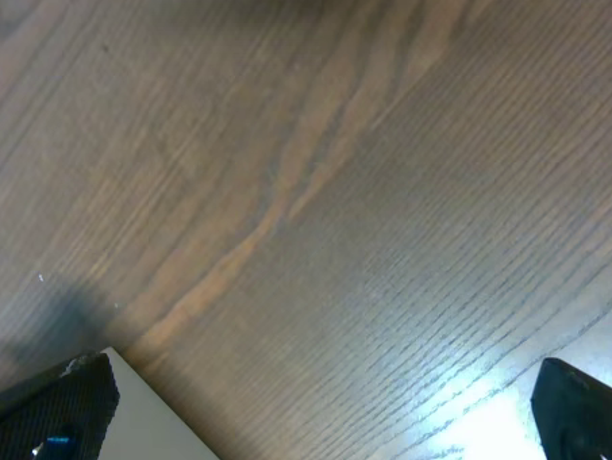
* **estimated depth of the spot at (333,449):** 29.8cm.
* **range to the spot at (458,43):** 23.7cm.
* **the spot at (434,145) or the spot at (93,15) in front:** The spot at (434,145).
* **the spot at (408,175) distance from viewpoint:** 25.6cm.
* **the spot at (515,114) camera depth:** 23.4cm.
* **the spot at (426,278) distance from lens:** 26.2cm.
